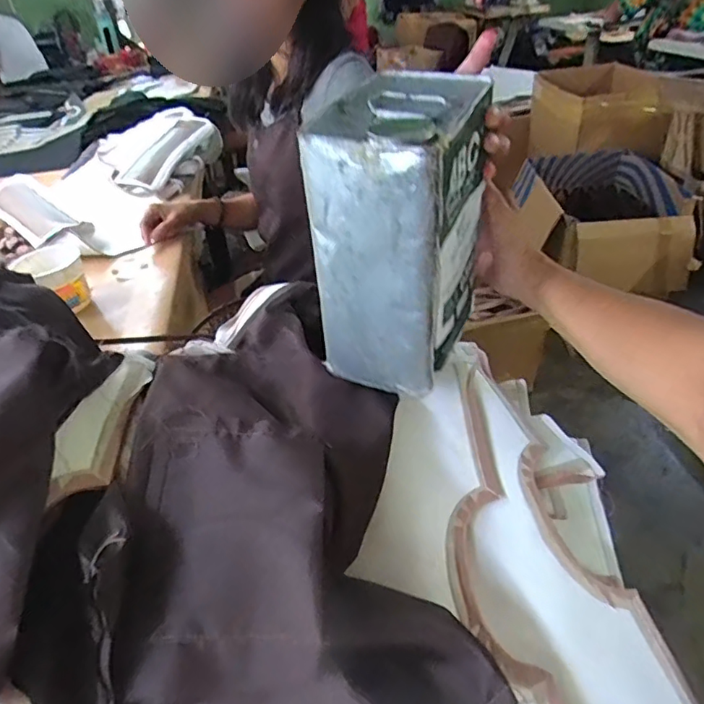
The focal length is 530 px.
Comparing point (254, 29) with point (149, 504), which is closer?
point (149, 504)

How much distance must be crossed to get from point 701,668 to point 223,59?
63.88 inches

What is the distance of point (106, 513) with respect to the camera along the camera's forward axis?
356 mm

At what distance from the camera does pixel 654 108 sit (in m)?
2.06

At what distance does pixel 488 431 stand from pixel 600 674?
20.5cm

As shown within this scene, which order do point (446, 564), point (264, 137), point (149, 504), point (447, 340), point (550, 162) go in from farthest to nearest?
point (550, 162), point (264, 137), point (447, 340), point (446, 564), point (149, 504)

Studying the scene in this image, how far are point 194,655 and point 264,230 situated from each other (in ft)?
2.83

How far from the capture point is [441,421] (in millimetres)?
510

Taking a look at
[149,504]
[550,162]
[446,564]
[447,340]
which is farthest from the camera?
[550,162]

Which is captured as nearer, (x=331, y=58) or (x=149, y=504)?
(x=149, y=504)

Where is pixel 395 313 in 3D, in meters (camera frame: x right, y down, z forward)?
(0.034, -0.030, 0.419)

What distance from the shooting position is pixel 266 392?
1.671ft

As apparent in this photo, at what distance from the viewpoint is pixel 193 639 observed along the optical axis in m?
0.31

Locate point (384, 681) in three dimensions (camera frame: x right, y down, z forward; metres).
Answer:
(0.019, 0.199, 0.321)

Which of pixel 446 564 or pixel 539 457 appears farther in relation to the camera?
pixel 539 457

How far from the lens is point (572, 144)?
2.53 metres

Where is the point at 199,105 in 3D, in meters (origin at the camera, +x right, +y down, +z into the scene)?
(-0.498, -0.802, 1.733)

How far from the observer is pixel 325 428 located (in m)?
0.43

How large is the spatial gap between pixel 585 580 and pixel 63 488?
1.315ft

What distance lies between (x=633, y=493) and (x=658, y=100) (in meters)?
1.51

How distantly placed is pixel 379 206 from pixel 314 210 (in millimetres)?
60

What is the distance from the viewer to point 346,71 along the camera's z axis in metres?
0.81

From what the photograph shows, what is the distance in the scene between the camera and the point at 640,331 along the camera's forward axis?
388mm
